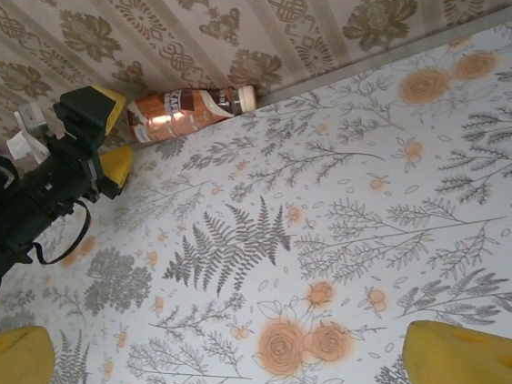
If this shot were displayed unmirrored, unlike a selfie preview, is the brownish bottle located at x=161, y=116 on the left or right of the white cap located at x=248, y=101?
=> Left.
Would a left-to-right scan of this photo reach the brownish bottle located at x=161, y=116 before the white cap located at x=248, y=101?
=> Yes.
